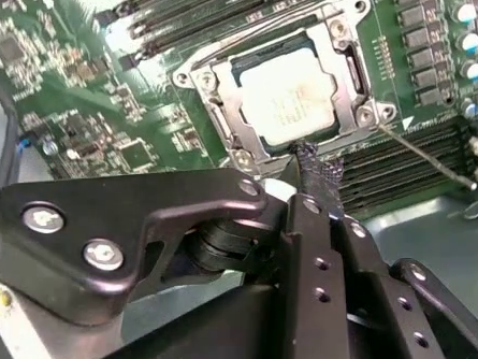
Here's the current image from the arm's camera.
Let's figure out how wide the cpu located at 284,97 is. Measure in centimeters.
About 4.8 cm

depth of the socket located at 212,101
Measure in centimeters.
About 22.0 cm

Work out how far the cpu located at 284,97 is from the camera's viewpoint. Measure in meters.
About 0.215 m

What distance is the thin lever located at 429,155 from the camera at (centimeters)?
About 23.9 cm

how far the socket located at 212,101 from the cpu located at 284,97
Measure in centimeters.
About 3.7 cm

